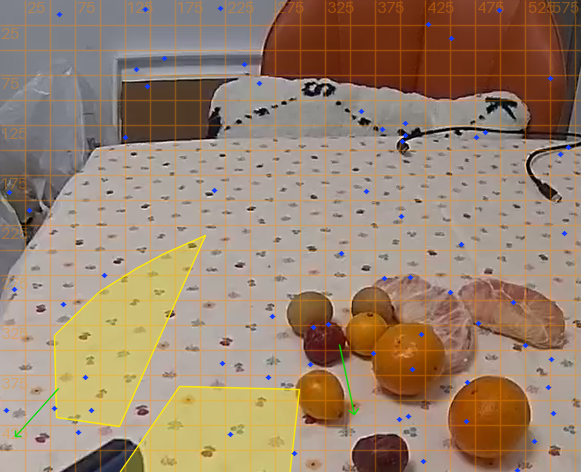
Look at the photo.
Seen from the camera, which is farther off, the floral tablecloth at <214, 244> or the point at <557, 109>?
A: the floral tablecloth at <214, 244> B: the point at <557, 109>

B

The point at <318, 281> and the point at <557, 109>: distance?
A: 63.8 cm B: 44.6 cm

A

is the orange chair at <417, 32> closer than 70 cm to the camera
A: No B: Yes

A

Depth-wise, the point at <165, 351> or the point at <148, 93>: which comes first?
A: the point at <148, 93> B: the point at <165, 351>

B

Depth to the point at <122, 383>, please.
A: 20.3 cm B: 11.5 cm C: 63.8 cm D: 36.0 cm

D

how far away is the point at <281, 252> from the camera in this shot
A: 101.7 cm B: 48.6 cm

B

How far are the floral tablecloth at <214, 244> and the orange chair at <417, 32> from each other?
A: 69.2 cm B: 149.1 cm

A

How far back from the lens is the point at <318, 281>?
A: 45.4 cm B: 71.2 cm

A

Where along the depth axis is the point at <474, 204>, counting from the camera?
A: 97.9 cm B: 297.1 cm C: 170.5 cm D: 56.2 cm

D

